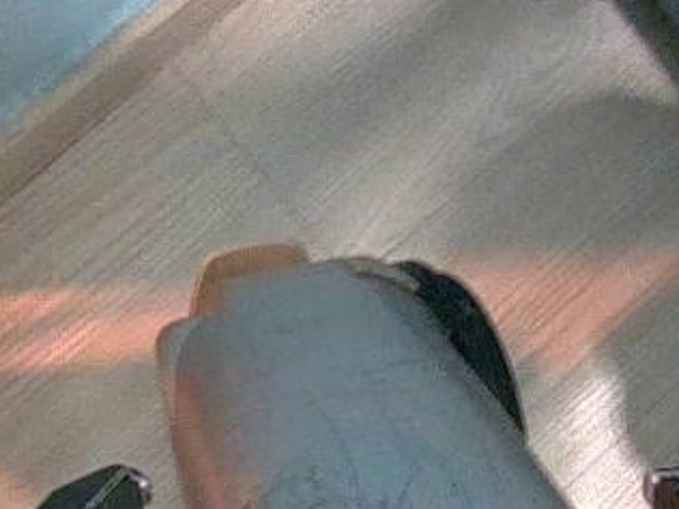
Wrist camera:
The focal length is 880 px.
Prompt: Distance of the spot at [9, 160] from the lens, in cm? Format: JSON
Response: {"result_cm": 54.0}

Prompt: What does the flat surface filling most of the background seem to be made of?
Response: Wood or wood-look laminate

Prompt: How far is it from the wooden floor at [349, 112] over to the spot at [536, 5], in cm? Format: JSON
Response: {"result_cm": 15.1}

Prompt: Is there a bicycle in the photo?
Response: No, there isn't one.

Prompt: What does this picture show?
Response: A blurry close view of a broad grey, rounded object with orange-brown and black parts behind it, above a wood-grain surface with patches of light and shadow, and gripper tips at the bottom corners.

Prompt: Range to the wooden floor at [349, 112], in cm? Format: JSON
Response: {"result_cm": 58.7}

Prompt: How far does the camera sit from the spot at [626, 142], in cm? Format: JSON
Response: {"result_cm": 60.9}

